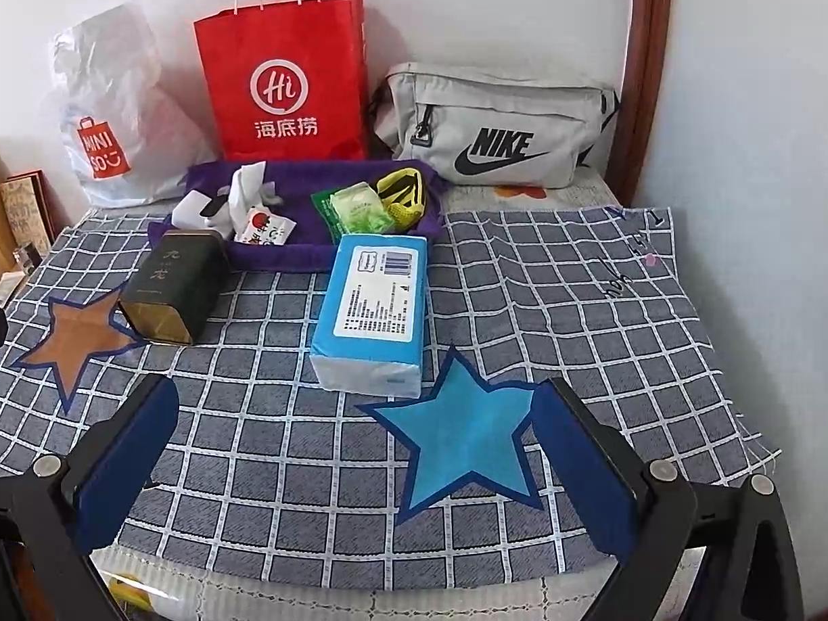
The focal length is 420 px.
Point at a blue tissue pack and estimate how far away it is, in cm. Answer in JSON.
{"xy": [367, 337], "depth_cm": 33.2}
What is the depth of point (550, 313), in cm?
39.6
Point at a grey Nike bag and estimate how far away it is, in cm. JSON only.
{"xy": [480, 126], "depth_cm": 55.0}
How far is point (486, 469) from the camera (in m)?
0.283
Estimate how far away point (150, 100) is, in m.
0.516
